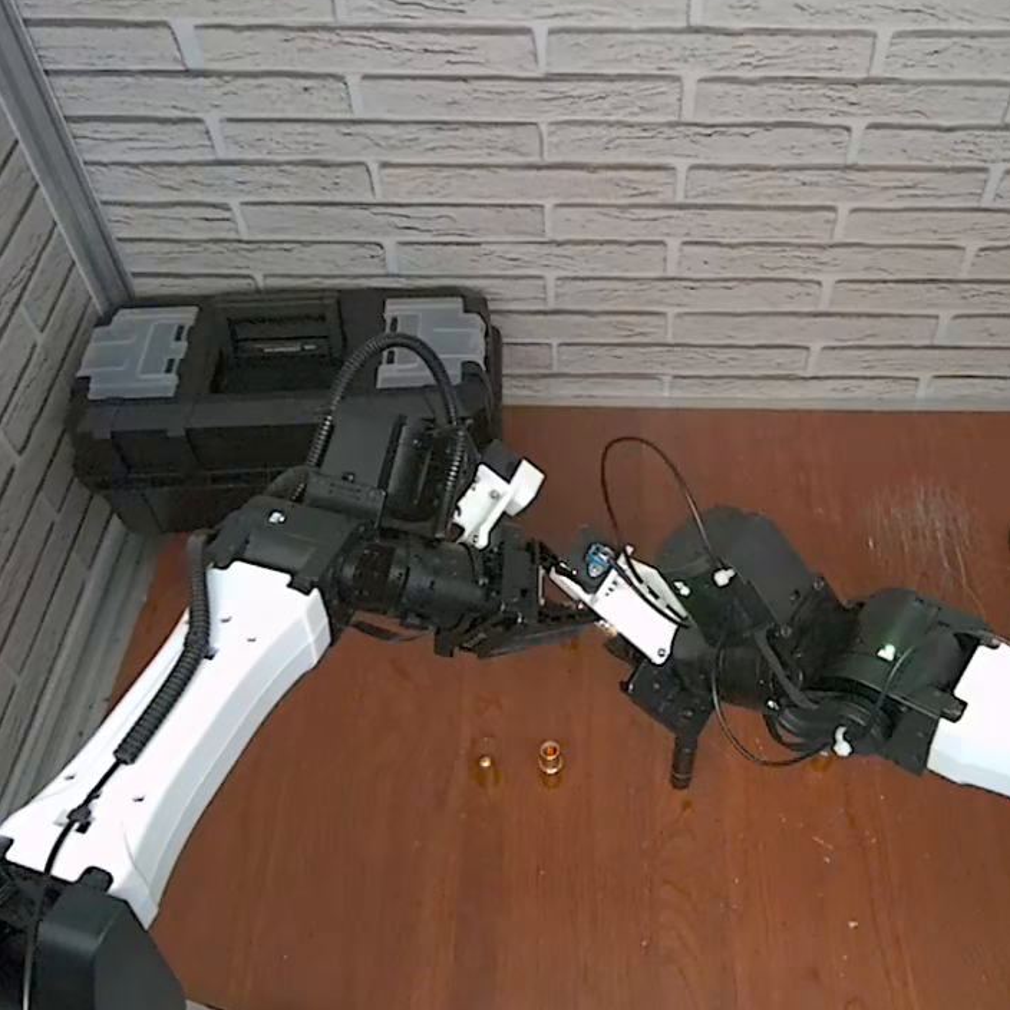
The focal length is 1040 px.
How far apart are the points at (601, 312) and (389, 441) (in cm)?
59.1
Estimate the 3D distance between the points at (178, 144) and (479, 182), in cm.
29.4
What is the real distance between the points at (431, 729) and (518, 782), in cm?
10.0
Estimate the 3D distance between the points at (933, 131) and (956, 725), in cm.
71.1
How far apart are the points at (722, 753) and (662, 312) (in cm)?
50.2
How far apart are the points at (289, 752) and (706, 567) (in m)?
0.57
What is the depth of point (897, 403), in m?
1.26
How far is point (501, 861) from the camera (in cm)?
89.2
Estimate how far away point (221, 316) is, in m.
1.00
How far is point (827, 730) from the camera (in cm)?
52.2
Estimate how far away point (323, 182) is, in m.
1.05
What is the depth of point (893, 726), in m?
0.52
